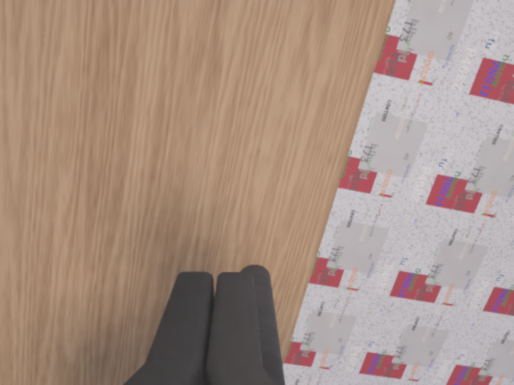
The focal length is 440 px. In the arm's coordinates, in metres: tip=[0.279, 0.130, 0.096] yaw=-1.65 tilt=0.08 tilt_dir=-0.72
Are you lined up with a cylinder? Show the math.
Cylinder: at (267, 323)
Spot straight below the gripper: (223, 168)
Gap right in the picture ~ 0.017 m
Gap up in the picture ~ -0.053 m
Picture right, in the arm's axes = (cos(yaw), sin(yaw)) = (cos(-1.65), sin(-1.65)) = (-0.079, -0.997)
Picture up, in the arm's axes = (-sin(yaw), cos(yaw)) = (0.997, -0.079)
Move = gap right * picture right + gap up * picture up = 0.017 * (-0.079, -0.997) + (-0.053) * (0.997, -0.079) = (-0.054, -0.013) m
New position = tip + move = (0.279, 0.130) + (-0.054, -0.013) = (0.225, 0.117) m
Length of the move = sqrt((-0.054)**2 + (-0.013)**2) = 0.056 m
Lined up (within 0.02 m)? 0.056 >= 0.02, so no
